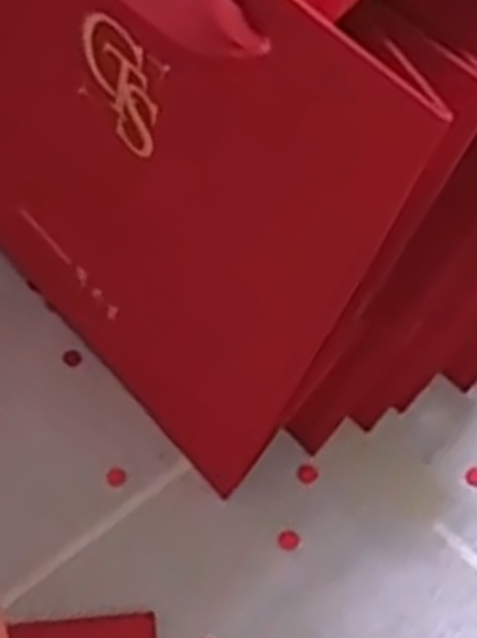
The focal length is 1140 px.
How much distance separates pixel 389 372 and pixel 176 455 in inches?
2.34

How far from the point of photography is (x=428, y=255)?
0.813 feet

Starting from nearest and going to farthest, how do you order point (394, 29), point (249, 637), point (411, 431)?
point (394, 29) < point (249, 637) < point (411, 431)

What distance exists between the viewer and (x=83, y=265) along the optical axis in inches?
11.66

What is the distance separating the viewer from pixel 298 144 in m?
0.214

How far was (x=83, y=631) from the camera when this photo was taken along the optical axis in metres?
0.272

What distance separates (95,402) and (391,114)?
140mm

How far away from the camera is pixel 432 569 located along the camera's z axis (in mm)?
288

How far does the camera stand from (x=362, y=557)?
289 mm

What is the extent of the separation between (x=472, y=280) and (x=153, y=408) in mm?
87

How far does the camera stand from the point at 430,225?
0.785 ft

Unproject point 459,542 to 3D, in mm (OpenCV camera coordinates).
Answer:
(56, 57, 292)

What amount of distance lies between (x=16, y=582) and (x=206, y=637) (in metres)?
0.050

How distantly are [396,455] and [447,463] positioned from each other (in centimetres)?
1.3

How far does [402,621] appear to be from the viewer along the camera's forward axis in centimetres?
28.1

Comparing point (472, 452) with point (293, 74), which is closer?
point (293, 74)

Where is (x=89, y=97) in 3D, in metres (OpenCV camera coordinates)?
(-0.034, -0.050, 0.257)

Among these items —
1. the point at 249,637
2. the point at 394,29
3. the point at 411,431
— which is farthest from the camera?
the point at 411,431

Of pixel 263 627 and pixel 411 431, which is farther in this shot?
pixel 411 431

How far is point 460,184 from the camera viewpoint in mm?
235

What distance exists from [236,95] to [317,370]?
0.244ft

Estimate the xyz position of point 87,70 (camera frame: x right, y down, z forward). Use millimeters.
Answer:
(-34, -55, 254)

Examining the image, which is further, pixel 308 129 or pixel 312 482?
pixel 312 482
